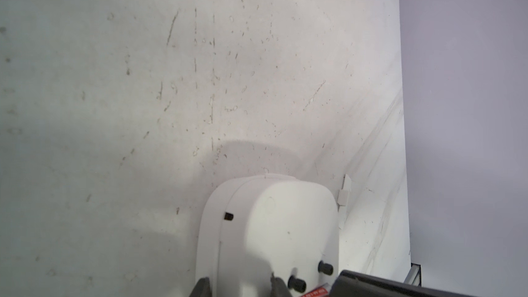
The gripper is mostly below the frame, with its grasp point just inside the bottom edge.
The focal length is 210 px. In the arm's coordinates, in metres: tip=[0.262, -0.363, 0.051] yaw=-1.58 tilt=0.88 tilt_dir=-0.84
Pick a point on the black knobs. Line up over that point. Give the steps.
Black knobs: pixel (296, 282)
Where the gripper would land: (242, 290)
Gap right in the image ~ 0.028 m
Gap up in the image ~ -0.001 m
Image right, in the arm's axes = (cos(yaw), sin(yaw)) = (cos(-1.58), sin(-1.58)) = (-0.009, -1.000)
Image up, in the arm's axes = (-sin(yaw), cos(yaw)) = (1.000, -0.009)
Move = gap right * image right + gap up * image up = 0.028 * (-0.009, -1.000) + (-0.001) * (1.000, -0.009) = (-0.001, -0.028) m
New position = tip + move = (0.262, -0.363) + (-0.001, -0.028) = (0.261, -0.391) m
Length of the move = sqrt((-0.001)**2 + (-0.028)**2) = 0.028 m
Already lined up (within 0.02 m)? 0.028 >= 0.02, so no
